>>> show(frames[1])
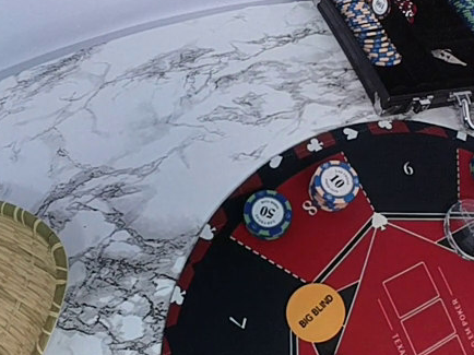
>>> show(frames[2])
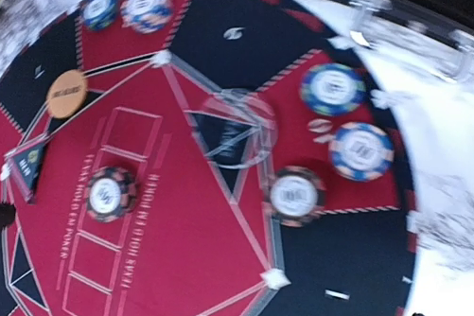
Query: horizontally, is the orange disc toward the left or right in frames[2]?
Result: left
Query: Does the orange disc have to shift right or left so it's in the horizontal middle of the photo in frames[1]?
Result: left
